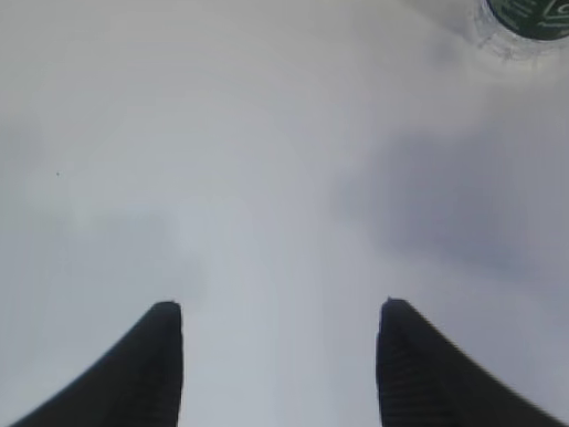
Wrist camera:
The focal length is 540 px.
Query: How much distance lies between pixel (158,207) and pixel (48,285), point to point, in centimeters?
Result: roughly 7.5 cm
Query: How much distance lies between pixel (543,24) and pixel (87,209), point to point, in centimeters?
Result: roughly 26.1 cm
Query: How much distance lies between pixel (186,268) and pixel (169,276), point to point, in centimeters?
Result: roughly 1.0 cm
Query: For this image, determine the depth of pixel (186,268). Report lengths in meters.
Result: roughly 0.301 m
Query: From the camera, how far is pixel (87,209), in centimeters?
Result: roughly 31.1 cm
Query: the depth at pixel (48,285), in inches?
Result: roughly 11.9 in
